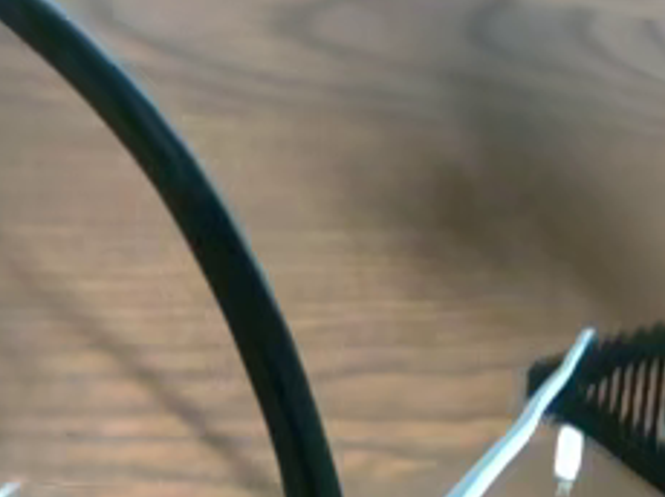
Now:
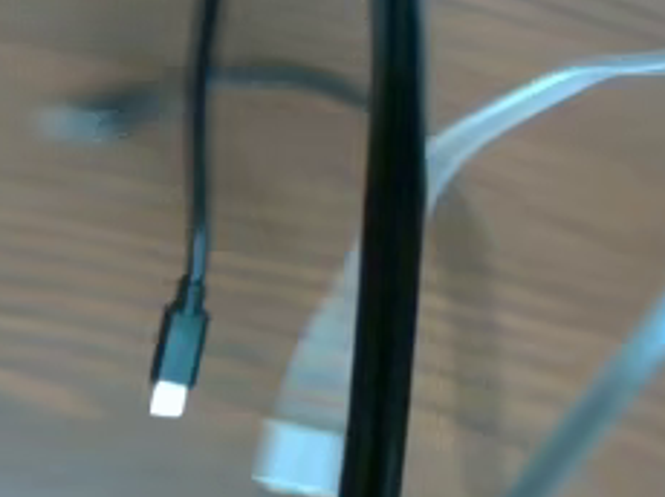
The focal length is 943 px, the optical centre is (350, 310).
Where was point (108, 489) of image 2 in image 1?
out of view
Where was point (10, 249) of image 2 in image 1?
out of view
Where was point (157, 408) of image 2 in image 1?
out of view
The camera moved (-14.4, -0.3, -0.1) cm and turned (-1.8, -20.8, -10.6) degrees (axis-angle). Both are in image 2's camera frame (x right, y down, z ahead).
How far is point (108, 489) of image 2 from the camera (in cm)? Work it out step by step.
Same point in image 1: out of view, so can't triangulate
Depth by eye ≈ 35.7 cm
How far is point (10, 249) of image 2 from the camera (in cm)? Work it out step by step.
Same point in image 1: out of view, so can't triangulate
Depth by eye ≈ 36.1 cm
